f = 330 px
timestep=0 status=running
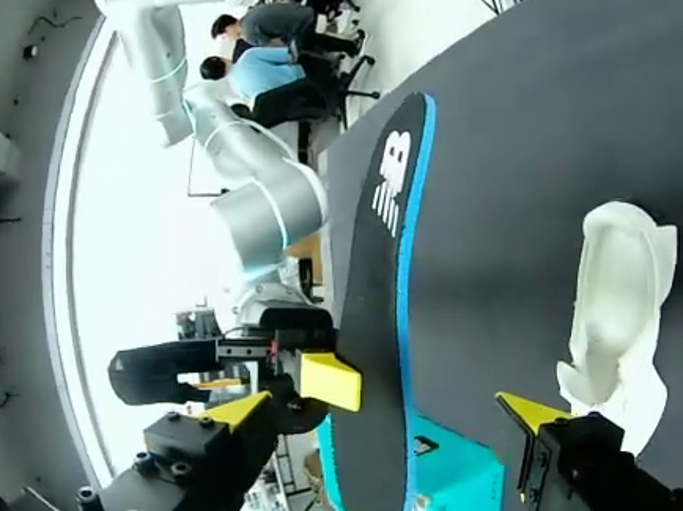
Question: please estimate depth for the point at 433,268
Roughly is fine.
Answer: roughly 55 centimeters

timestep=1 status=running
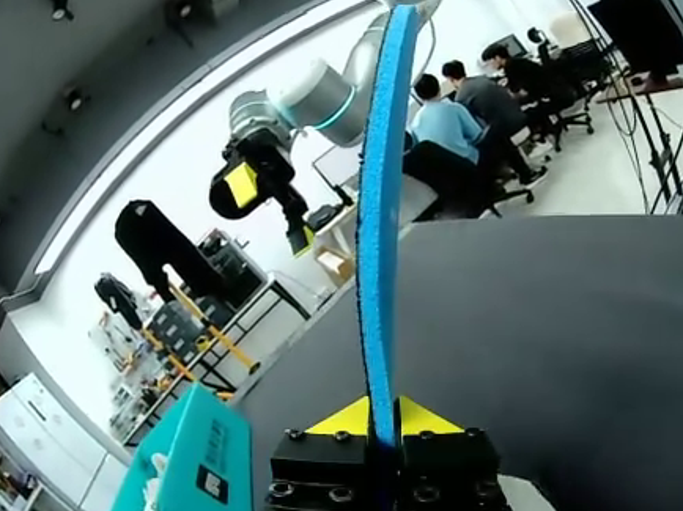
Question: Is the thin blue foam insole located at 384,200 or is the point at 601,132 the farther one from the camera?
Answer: the point at 601,132

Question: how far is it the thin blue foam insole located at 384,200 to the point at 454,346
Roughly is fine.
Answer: roughly 38 centimeters

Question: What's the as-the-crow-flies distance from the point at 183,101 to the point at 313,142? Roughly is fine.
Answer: roughly 134 centimeters

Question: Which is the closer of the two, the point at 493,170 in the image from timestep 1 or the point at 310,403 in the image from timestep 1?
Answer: the point at 310,403 in the image from timestep 1

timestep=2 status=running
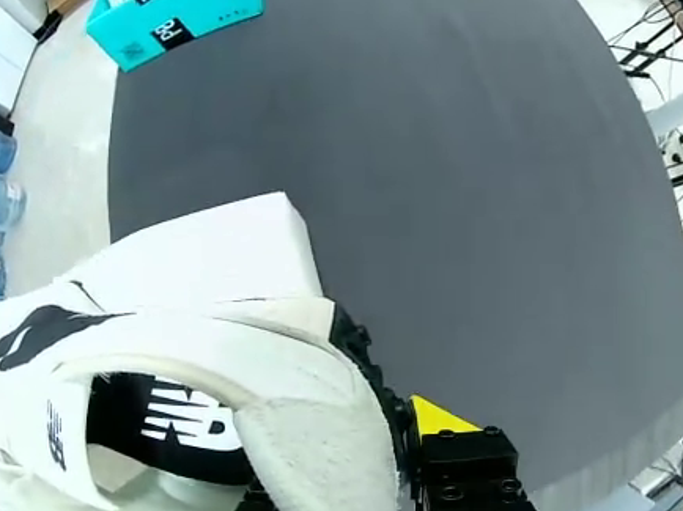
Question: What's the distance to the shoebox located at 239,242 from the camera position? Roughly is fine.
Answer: roughly 27 centimeters

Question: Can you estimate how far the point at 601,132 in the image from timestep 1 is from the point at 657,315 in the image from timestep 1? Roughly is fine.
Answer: roughly 297 centimeters

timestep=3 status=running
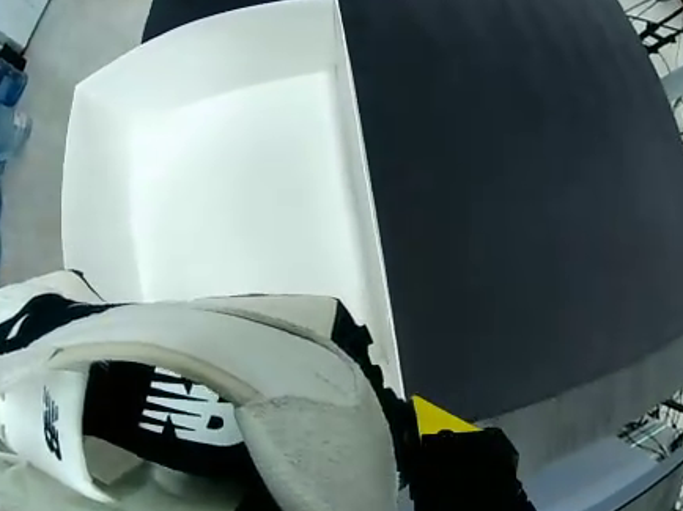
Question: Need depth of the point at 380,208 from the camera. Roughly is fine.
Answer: roughly 38 centimeters

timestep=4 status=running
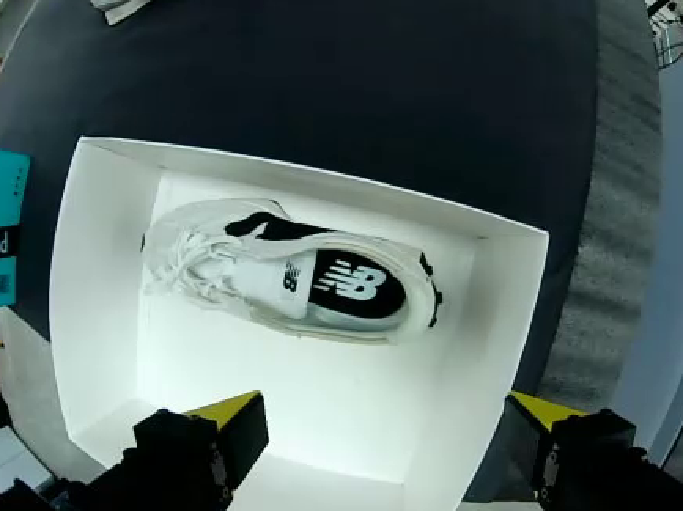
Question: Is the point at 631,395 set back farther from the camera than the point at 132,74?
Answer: no

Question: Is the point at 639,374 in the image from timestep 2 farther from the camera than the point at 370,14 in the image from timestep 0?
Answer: no

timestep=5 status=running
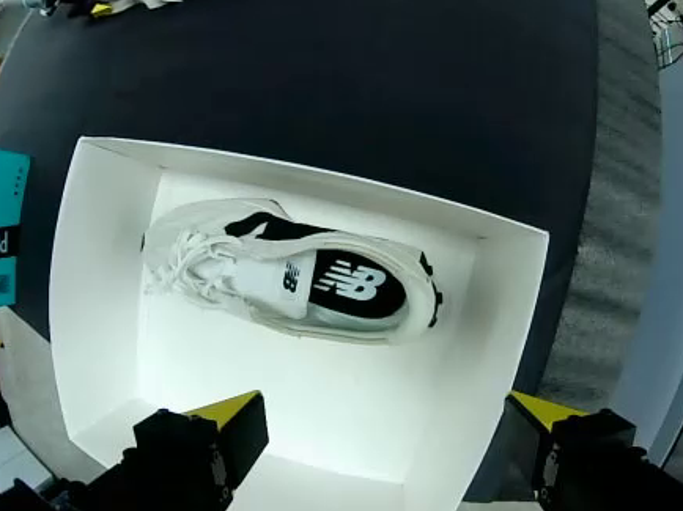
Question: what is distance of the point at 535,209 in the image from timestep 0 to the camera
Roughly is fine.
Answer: roughly 36 centimeters

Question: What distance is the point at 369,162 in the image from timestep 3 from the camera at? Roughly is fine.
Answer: roughly 38 centimeters

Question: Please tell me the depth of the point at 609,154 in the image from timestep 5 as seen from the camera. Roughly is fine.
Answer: roughly 29 centimeters

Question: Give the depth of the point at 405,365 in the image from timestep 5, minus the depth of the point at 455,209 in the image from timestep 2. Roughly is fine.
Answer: -9 centimeters

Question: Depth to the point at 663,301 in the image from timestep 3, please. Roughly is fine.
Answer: roughly 37 centimeters

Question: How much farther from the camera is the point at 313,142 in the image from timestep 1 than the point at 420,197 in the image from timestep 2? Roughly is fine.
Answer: 269 centimeters

